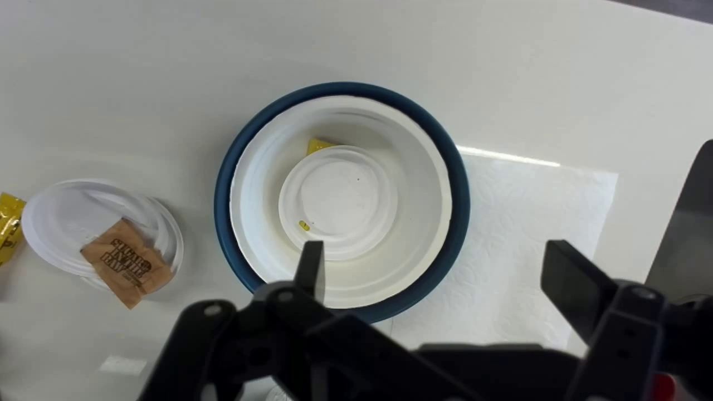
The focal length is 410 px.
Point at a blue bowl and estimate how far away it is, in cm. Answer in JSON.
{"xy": [459, 217], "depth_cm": 29.7}
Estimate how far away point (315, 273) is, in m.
0.130
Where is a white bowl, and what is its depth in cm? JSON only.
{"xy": [420, 223], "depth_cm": 31.6}
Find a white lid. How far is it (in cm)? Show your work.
Location: (340, 197)
Edge pixels: (294, 243), (381, 166)
Span in pixels = √((381 - 294)² + (243 - 166)²) = 116 px
Actual span ≈ 9.4 cm
Distance = focal length · actual span / span in pixels = 410 · 9.4 / 116 = 33.2 cm
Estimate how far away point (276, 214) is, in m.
0.323
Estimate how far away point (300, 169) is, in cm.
32.4
